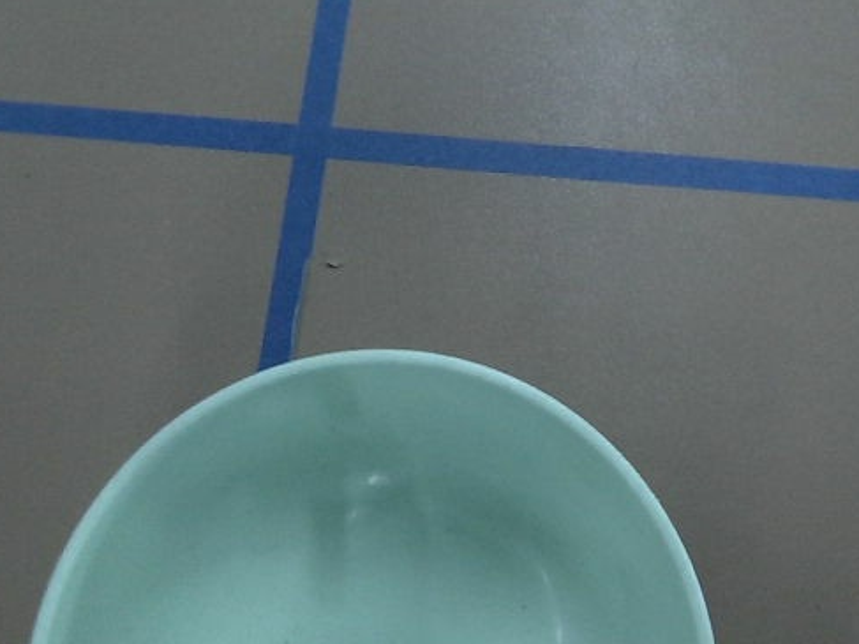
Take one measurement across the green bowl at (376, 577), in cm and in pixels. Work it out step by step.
Physical size: about 12.6 cm
Opposite edges: (53, 575), (692, 575)
Size in the image = 692 - 53 = 639 px
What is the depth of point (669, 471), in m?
0.218
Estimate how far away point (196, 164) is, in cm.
23.3
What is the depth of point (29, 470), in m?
0.216
